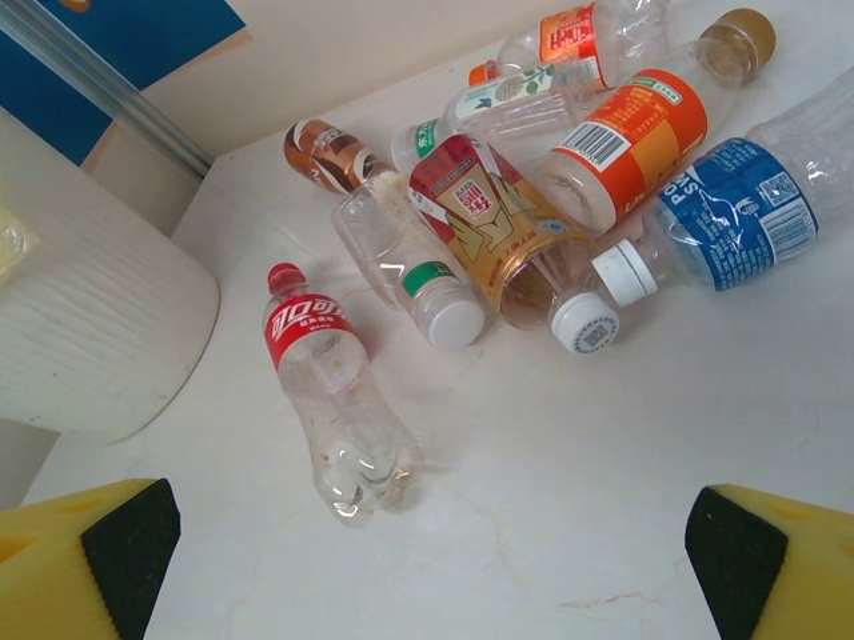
If the picture were mirrored horizontally, on which side of the red-label bottle seen at [328, 387] would the blue-label bottle seen at [734, 214] show up, left or right?

Left

If this photo were printed on clear film and viewed from the front, would the orange-label bottle seen at [621, 140] be on the left or right of the red-label bottle seen at [328, 387]?

Right

Reading the picture downward from its upper edge, which comes last, the red-label bottle seen at [328, 387] or the blue-label bottle seen at [734, 214]?

The red-label bottle

